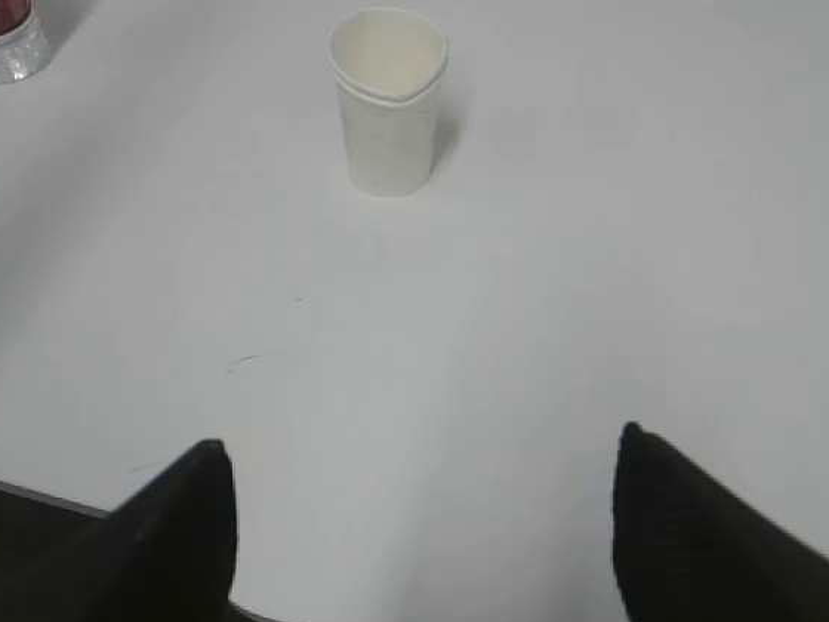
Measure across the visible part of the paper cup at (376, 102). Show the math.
True span ≈ 5.5 cm
Edges: (339, 102), (437, 102)
Apparent span = 437 − 339 = 98 px
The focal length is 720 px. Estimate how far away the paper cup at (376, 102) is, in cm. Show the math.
Distance from the camera = focal length × true span ÷ apparent span = 720 × 5.5 ÷ 98 = 40.4 cm
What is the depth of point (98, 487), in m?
0.345
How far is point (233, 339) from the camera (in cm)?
39.5
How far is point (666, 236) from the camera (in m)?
0.451
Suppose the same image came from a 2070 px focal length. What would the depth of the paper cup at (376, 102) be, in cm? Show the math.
Distance from the camera = focal length × true span ÷ apparent span = 2070 × 5.5 ÷ 98 = 116.2 cm
